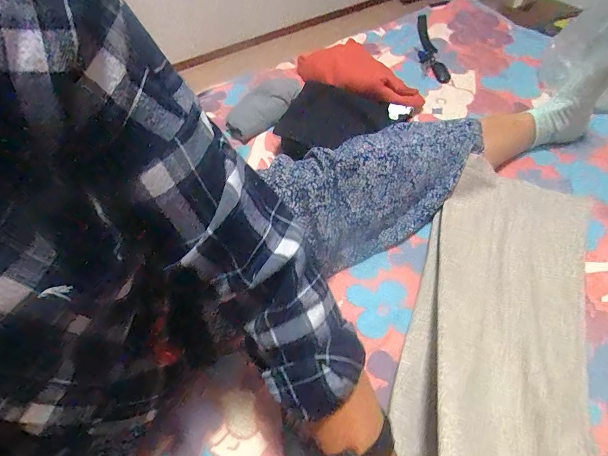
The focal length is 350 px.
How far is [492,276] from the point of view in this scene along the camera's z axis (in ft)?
1.55

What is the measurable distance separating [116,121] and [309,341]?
195mm

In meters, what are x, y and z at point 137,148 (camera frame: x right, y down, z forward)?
(-0.087, -0.042, 0.181)

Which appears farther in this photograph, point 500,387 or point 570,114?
point 570,114

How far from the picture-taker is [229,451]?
39.0cm

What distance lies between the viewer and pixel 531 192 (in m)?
0.56

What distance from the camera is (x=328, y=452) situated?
0.28 meters

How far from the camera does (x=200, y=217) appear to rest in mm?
214

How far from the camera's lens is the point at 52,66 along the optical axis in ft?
0.47

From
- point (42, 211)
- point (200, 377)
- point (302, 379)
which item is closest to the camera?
point (42, 211)

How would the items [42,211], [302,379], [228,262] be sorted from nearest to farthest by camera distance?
[42,211]
[228,262]
[302,379]

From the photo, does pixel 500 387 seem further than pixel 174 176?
Yes

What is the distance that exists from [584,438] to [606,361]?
126 mm

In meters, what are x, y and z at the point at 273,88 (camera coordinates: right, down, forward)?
(-0.065, -0.298, 0.735)

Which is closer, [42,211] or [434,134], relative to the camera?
[42,211]

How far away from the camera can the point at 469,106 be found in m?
0.72

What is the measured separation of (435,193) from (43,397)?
0.52m

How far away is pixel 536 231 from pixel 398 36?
58.5 centimetres

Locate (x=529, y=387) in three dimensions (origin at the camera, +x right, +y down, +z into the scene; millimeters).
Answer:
(254, 179, 388)

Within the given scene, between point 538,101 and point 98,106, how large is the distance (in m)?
0.82

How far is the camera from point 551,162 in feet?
2.07

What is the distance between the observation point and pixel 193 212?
0.21 m

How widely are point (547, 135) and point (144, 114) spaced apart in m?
0.72
